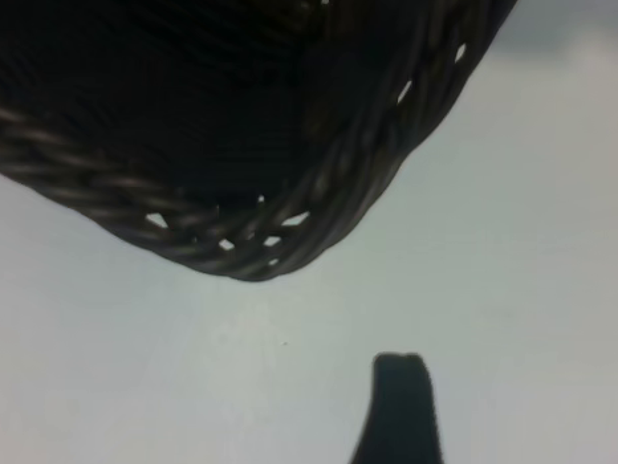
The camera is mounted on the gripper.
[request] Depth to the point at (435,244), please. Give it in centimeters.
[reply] 28.6
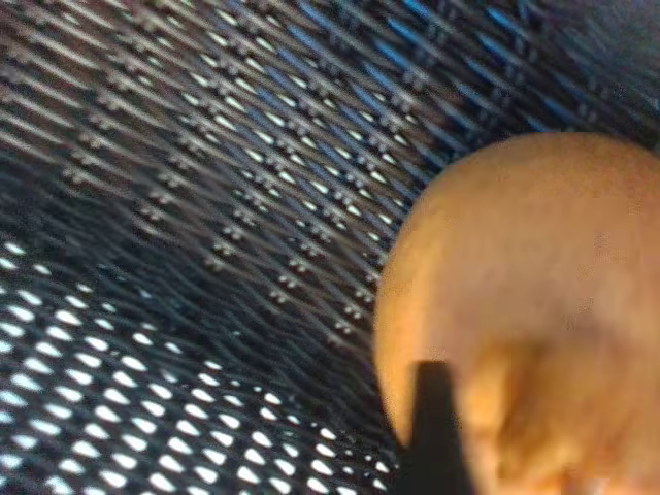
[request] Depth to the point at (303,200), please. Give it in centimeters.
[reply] 20.3
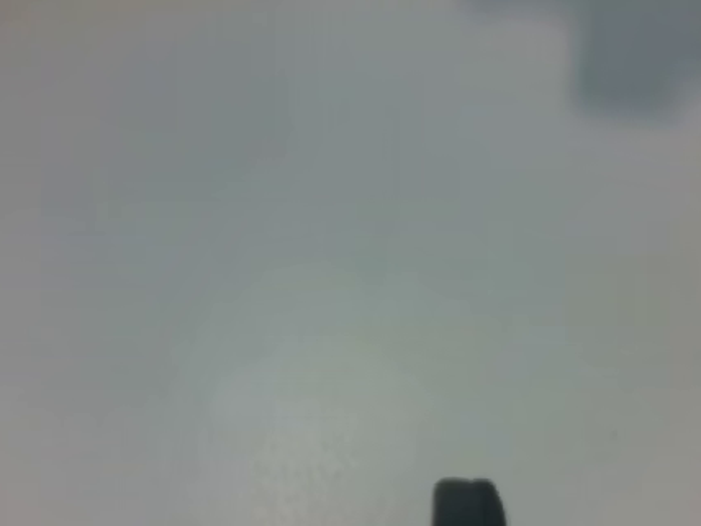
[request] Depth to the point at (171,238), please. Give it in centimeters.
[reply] 29.5
